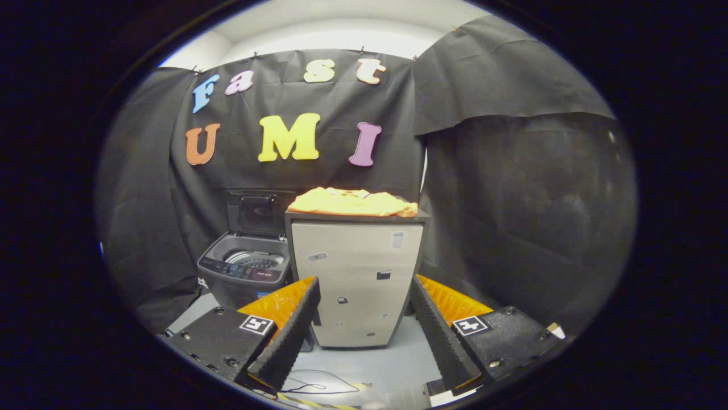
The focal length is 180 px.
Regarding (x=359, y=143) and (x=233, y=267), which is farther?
(x=359, y=143)

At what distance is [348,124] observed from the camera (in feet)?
3.214

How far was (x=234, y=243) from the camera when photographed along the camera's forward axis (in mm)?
678

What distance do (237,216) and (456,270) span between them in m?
1.324

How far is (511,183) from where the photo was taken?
21.66 inches

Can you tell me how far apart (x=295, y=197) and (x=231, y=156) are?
54.2 cm

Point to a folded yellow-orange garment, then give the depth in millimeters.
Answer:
(353, 201), 559 millimeters

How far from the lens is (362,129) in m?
1.009

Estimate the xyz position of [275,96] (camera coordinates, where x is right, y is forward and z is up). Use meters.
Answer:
(-0.578, 0.808, 0.783)

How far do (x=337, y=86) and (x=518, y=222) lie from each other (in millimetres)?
1259

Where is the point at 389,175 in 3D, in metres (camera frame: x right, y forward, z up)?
(0.127, 1.110, 0.227)

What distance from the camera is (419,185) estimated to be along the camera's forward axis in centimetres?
111.6

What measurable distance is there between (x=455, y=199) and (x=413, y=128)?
0.564 m

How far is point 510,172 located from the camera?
0.544 m

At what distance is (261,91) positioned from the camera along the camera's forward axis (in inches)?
30.37

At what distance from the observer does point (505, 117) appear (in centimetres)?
48.6

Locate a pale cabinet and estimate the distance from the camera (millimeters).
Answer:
[355, 278], 527 millimeters

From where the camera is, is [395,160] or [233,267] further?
[395,160]

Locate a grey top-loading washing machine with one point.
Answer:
(245, 272)
